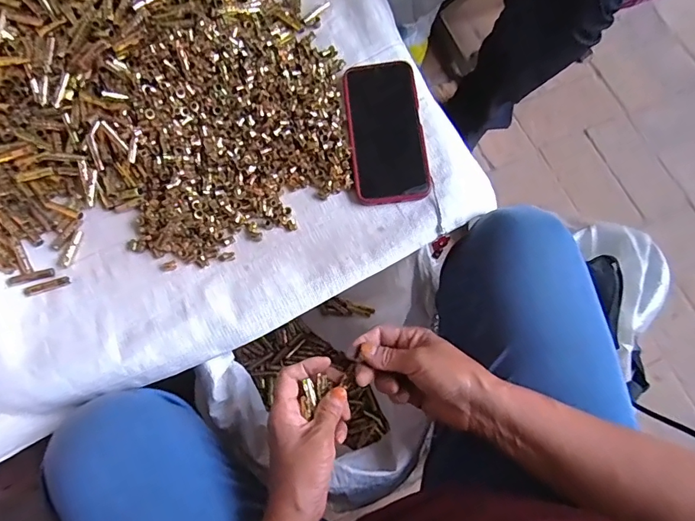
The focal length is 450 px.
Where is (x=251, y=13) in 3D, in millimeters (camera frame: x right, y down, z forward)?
(-109, -280, 500)

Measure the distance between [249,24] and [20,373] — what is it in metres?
0.425

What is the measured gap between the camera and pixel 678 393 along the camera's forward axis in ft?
2.756

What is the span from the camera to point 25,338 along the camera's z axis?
0.440 meters

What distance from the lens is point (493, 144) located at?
95.4cm

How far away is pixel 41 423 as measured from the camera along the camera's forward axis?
442mm

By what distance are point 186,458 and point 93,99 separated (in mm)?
374

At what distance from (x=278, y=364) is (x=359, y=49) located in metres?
0.455

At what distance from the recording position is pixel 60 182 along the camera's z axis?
1.571 feet

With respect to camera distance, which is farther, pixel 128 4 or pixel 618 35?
pixel 618 35

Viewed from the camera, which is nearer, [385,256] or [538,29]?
[385,256]

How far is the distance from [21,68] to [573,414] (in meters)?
0.621

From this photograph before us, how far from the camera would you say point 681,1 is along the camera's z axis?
3.300 ft

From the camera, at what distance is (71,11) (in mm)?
465

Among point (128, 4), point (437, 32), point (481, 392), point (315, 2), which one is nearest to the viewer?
point (481, 392)

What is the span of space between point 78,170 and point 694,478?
606mm

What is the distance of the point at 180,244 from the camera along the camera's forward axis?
464 millimetres

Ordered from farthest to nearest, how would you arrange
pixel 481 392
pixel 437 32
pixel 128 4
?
1. pixel 437 32
2. pixel 128 4
3. pixel 481 392

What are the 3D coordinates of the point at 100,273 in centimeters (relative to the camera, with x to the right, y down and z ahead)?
(-25.4, 1.3, 46.3)

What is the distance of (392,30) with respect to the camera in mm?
527

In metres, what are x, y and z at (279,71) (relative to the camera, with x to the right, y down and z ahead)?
(-0.075, -0.208, 0.488)

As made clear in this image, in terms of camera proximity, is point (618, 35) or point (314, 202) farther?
point (618, 35)

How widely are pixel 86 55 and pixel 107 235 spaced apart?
0.190m
